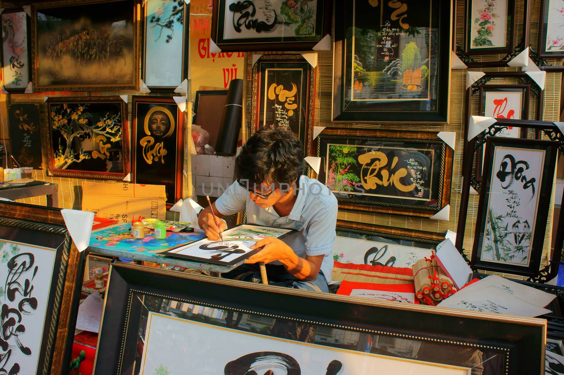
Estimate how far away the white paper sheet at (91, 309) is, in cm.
192.4
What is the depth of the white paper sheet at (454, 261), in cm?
196.9
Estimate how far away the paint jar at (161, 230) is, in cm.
185.8
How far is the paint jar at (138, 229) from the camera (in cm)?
185.4
